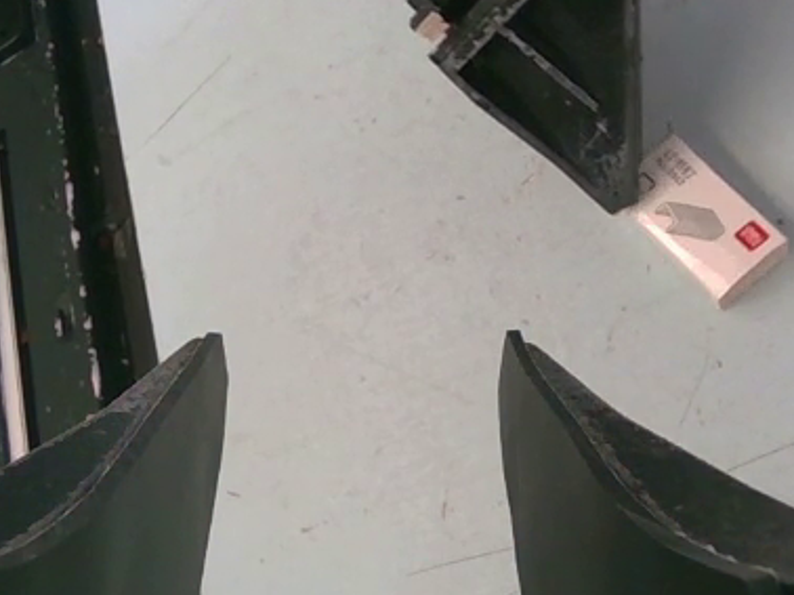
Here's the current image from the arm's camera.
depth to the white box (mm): 304
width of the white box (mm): 28
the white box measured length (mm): 56
